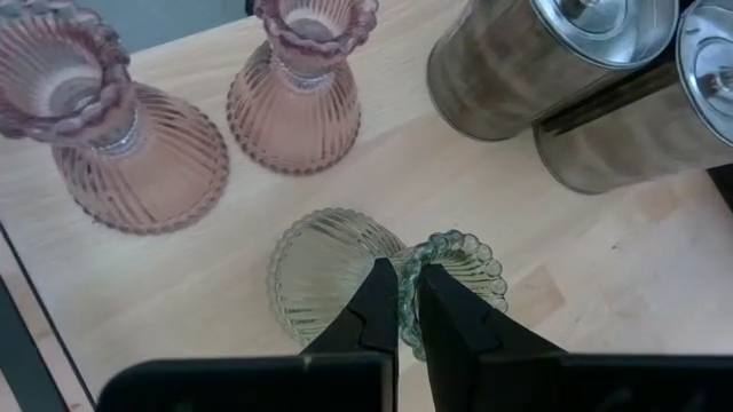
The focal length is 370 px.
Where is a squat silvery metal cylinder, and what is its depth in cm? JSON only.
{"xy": [528, 53], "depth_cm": 14.9}
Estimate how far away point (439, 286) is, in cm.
8.7
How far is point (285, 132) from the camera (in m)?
0.165
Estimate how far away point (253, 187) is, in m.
0.186
